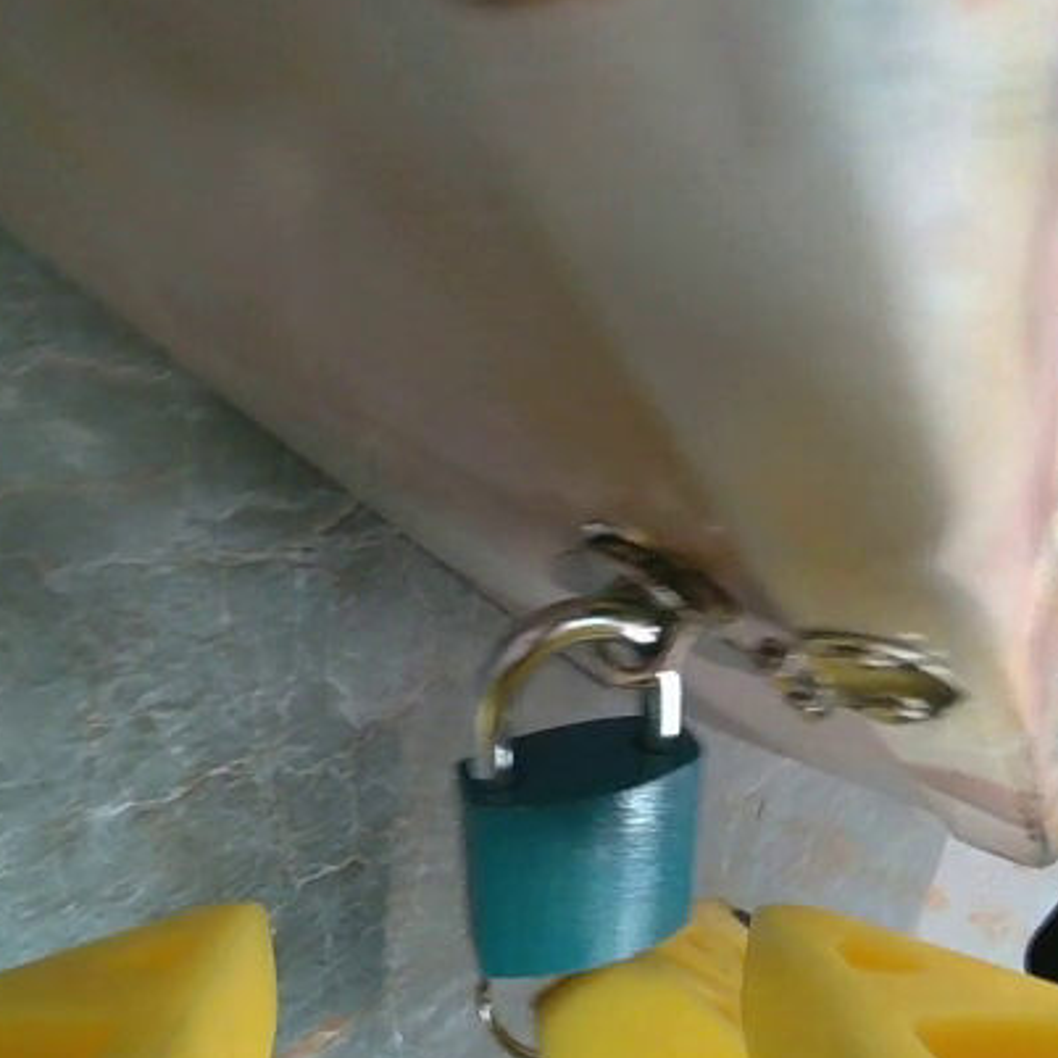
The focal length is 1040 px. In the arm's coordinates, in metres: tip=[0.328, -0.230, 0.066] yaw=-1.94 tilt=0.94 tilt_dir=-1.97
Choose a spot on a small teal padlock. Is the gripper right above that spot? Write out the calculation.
Small teal padlock: at (580, 846)
Spot straight below the gripper: (142, 745)
Error right in the picture ≈ 0.016 m
Error up in the picture ≈ 0.001 m
Picture right, in the arm's axes = (cos(yaw), sin(yaw)) = (cos(-1.94), sin(-1.94)) = (-0.361, -0.933)
Picture up, in the arm's axes = (-sin(yaw), cos(yaw)) = (0.933, -0.361)
Move = error right × picture right + error up × picture up = 0.016 × (-0.361, -0.933) + 0.001 × (0.933, -0.361) = (-0.005, -0.015) m
Target = tip + move = (0.328, -0.230) + (-0.005, -0.015) = (0.323, -0.245) m
Distance to move = √((-0.005)² + (-0.015)²) = 0.016 m
Lined up (within 0.02 m)? 0.016 < 0.02, so yes
